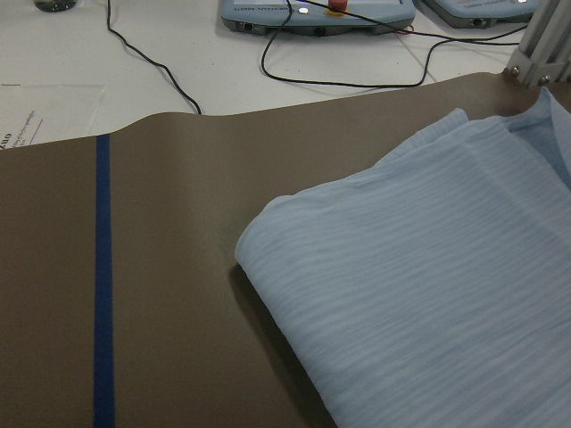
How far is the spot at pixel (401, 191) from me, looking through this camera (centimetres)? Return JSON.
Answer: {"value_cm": 30}
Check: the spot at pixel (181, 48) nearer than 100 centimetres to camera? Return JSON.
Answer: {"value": true}
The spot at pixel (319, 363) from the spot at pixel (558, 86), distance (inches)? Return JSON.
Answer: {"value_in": 14}
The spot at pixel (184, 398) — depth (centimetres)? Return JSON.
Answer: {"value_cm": 21}
